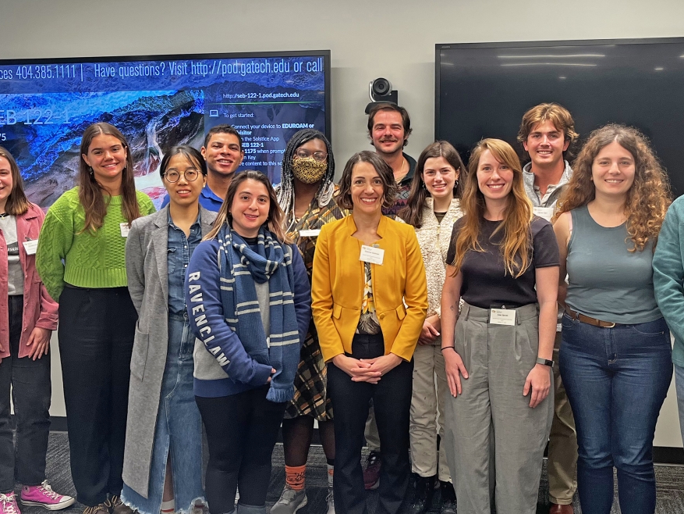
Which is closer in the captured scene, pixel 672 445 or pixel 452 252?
pixel 452 252

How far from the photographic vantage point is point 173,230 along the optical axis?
2.51 meters

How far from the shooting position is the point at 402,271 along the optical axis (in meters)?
2.37

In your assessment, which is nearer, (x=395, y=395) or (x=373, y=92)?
(x=395, y=395)

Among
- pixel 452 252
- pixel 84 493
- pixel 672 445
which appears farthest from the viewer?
pixel 672 445

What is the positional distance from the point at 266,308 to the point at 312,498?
123 centimetres

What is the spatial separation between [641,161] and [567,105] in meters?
1.24

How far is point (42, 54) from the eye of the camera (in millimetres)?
3905

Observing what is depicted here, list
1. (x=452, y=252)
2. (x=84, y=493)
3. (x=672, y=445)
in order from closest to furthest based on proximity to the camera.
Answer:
(x=452, y=252)
(x=84, y=493)
(x=672, y=445)

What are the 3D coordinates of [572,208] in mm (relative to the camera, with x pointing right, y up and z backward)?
(901, 190, -2276)

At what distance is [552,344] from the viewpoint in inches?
83.9

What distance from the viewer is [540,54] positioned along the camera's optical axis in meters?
3.26

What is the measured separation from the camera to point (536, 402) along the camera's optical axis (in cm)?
213

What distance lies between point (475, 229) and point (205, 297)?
105 centimetres

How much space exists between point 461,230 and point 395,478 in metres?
1.03

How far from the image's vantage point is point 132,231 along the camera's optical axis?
8.21 feet

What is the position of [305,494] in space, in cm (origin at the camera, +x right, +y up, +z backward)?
(-17, -115, -290)

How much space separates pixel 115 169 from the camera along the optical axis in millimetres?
2671

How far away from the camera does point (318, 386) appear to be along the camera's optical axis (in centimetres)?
270

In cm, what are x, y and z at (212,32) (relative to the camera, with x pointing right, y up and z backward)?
(-79, 137, -370)

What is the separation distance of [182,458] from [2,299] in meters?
1.23

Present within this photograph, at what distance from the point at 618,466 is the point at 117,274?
215 centimetres

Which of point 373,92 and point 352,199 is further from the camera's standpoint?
point 373,92
